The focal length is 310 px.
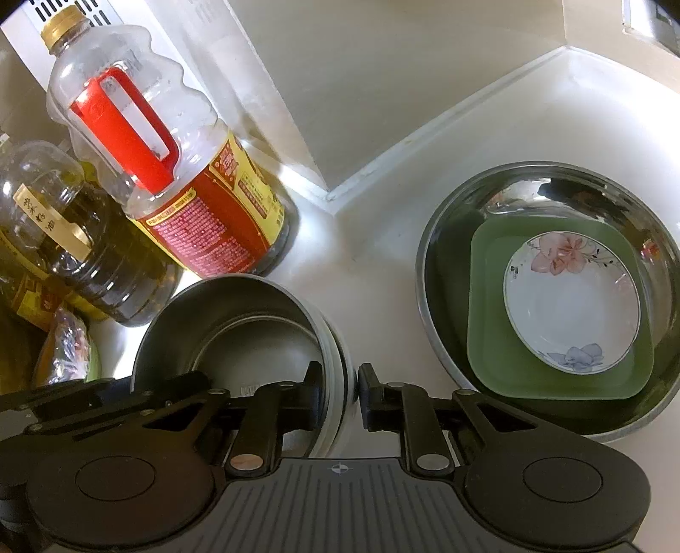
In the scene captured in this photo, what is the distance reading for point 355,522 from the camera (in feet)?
0.14

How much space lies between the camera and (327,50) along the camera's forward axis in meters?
0.15

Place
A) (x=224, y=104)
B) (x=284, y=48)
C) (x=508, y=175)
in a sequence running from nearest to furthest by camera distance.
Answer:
(x=284, y=48) < (x=508, y=175) < (x=224, y=104)

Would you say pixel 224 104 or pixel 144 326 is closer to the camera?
pixel 224 104

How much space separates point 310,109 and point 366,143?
55 millimetres

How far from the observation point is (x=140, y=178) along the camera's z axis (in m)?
0.17

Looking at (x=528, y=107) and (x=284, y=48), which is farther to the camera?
(x=528, y=107)

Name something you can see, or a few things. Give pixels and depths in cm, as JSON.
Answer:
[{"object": "flowered saucer", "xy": [572, 302], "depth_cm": 17.2}, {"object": "wide steel basin", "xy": [548, 192], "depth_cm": 19.5}, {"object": "steel-lined bowl", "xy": [238, 336], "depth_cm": 17.4}, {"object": "green square dish", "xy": [489, 340], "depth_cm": 17.8}]

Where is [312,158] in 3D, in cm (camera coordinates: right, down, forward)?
(-1.7, -9.1, 19.9)

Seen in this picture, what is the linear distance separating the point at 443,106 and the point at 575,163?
0.490 feet

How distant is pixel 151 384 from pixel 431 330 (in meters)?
0.16

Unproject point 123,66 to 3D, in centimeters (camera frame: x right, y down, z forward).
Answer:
(-13.9, -14.8, 13.0)

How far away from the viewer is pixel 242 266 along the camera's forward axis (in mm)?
262

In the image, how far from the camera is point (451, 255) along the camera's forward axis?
20.6cm

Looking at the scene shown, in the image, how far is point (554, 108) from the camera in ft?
0.92

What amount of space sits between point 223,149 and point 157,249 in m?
0.17

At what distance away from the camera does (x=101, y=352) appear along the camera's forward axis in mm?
333

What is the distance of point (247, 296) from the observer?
0.16 meters
